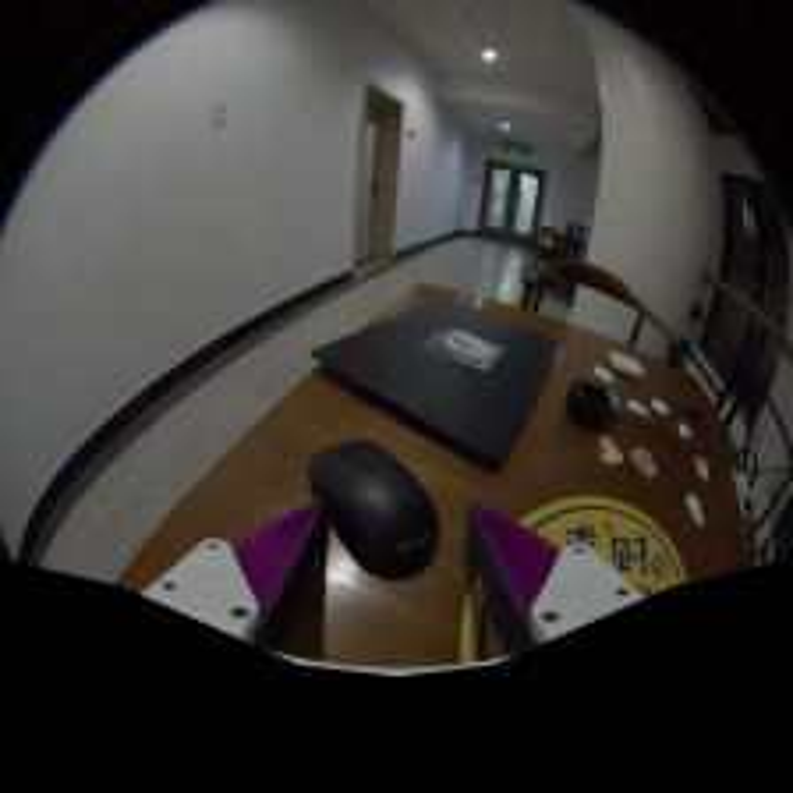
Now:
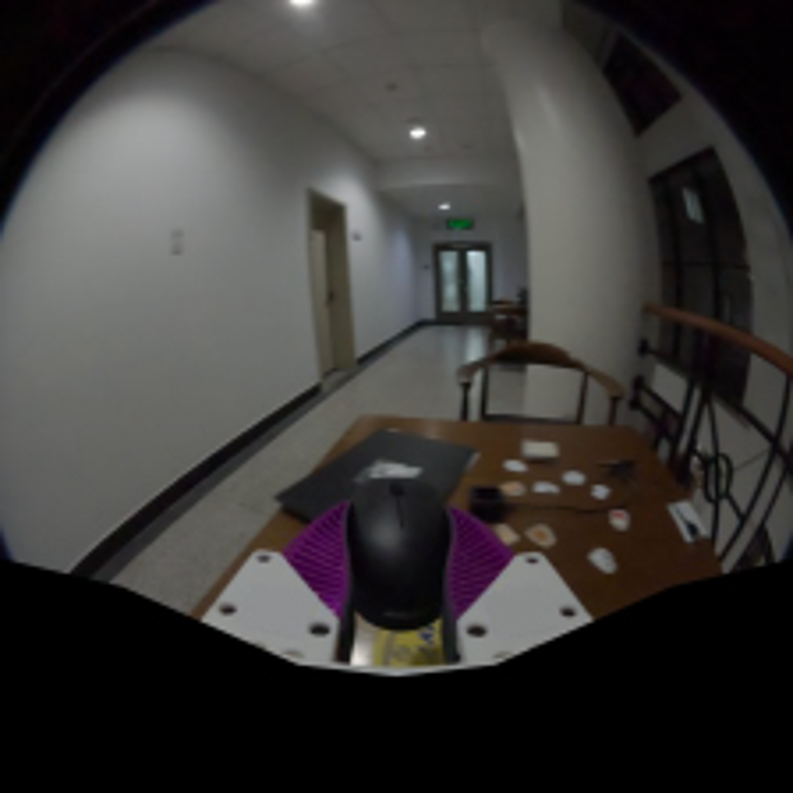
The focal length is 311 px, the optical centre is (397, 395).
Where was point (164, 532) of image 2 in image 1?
[164, 415]
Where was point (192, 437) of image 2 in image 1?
[209, 312]
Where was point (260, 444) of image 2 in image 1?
[280, 325]
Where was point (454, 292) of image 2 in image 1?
[501, 209]
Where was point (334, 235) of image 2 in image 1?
[387, 130]
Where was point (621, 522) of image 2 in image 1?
[704, 471]
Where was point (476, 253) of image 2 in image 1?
[529, 178]
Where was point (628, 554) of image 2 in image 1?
[711, 508]
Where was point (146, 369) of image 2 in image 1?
[167, 240]
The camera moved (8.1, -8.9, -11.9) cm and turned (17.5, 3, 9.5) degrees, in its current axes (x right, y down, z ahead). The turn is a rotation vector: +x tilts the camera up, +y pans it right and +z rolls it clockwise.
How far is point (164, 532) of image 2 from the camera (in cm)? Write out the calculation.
Same point in image 1: (164, 415)
Lens distortion: too large to triangulate
Estimated depth ≈ 121.8 cm
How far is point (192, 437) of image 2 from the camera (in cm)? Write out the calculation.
Same point in image 1: (209, 312)
Lens distortion: too large to triangulate
Estimated depth ≈ 164.8 cm
